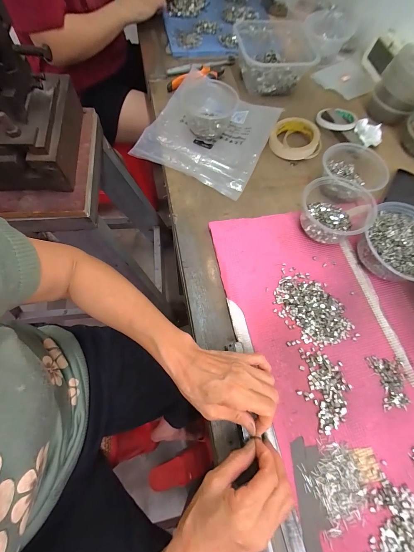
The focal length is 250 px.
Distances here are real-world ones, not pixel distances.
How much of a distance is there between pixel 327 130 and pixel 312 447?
1.957 feet

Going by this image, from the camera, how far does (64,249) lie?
1.083 feet

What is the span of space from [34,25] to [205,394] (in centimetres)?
84.3

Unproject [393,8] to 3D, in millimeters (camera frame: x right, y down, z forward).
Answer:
(540, -773, 715)

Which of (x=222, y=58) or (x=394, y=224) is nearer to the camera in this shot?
(x=394, y=224)

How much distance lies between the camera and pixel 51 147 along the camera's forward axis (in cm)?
41.6

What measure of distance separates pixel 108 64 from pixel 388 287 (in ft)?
2.725

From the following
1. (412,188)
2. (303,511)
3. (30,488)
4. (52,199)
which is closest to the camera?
(30,488)

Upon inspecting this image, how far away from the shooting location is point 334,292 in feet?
1.300

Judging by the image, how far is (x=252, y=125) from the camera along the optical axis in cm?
53.0

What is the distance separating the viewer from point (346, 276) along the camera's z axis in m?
0.410

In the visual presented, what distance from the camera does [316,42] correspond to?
61.9cm

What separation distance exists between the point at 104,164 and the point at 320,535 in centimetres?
78.1

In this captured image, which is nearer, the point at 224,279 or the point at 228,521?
the point at 228,521

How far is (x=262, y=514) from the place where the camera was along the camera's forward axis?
22.6 cm

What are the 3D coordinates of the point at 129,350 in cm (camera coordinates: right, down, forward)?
(-16.7, 16.0, 53.0)

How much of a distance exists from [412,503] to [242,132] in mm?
644

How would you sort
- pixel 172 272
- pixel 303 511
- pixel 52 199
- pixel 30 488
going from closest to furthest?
pixel 30 488 < pixel 303 511 < pixel 52 199 < pixel 172 272

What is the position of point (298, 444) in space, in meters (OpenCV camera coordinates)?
(0.116, 0.214, 0.313)

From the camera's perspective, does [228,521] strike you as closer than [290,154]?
Yes

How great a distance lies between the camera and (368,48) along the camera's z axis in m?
0.646

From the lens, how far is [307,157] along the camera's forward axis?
51.2 cm

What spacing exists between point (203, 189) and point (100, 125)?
0.372 meters
